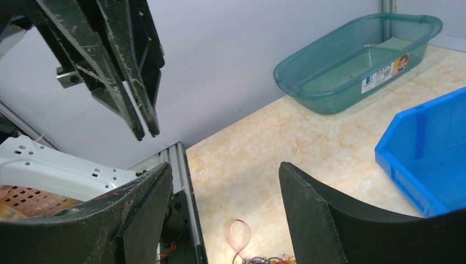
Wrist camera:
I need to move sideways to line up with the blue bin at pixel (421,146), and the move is 308 millimetres to the right.
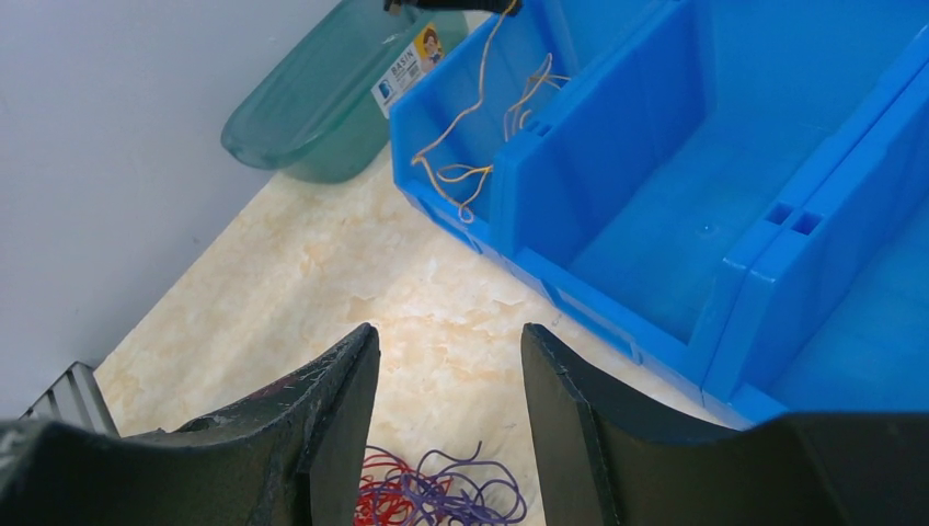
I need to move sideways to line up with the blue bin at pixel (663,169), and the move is 162 millimetres to the right.
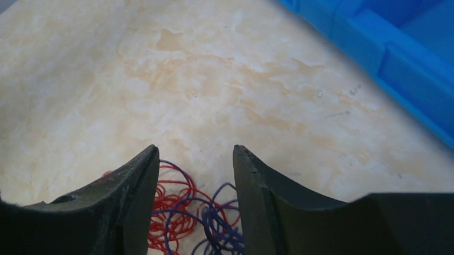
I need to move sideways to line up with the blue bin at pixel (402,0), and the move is 141 millimetres to the right.
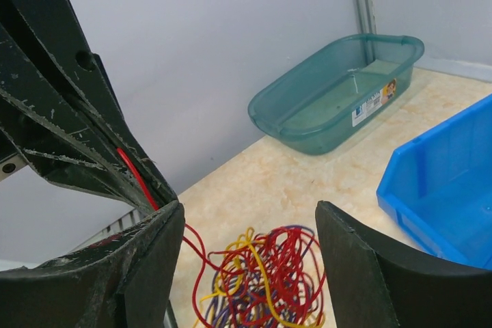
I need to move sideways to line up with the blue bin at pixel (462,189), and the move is 298 millimetres to the right.
